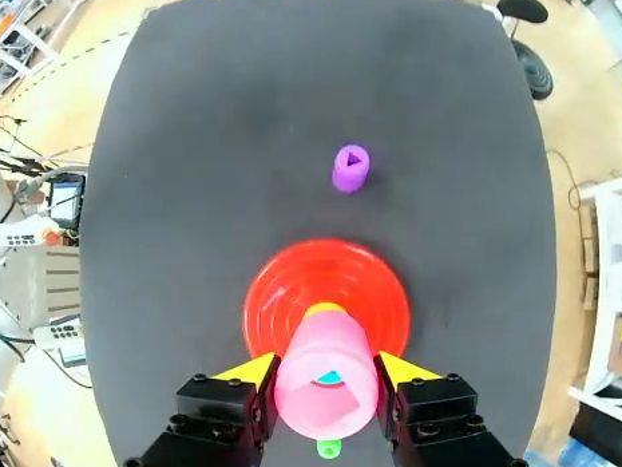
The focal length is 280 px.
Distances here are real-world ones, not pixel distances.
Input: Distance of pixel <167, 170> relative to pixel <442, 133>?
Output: That's roughly 13.3 in.
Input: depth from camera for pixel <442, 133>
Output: Pixel <442, 133> sits about 11.9 in away.
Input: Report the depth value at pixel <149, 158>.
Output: About 12.7 in from the camera.
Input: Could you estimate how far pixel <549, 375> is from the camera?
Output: Its depth is about 34.8 in.
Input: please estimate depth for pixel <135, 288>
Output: Around 12.0 in.
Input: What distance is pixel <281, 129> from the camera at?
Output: Looks like 12.4 in.
